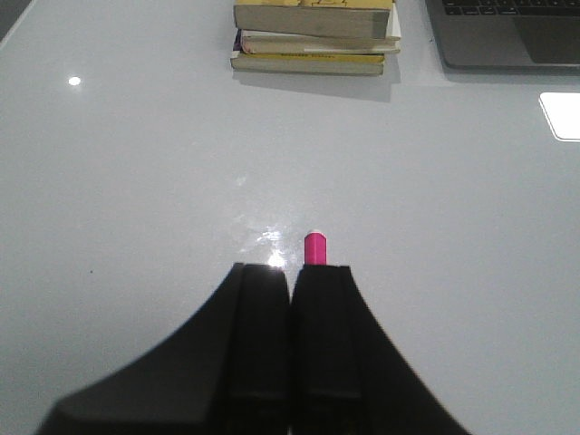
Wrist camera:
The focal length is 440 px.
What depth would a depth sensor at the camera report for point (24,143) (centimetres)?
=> It's about 39.4 cm away.
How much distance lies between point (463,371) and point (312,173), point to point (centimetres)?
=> Estimated: 18.1 cm.
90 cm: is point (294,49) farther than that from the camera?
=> no
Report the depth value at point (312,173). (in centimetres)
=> Looks like 37.0 cm.
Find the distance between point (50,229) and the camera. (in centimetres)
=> Estimated at 33.8 cm.
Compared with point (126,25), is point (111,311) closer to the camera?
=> yes
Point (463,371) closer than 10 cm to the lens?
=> no
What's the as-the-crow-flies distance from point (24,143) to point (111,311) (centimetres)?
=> Close to 19.5 cm.
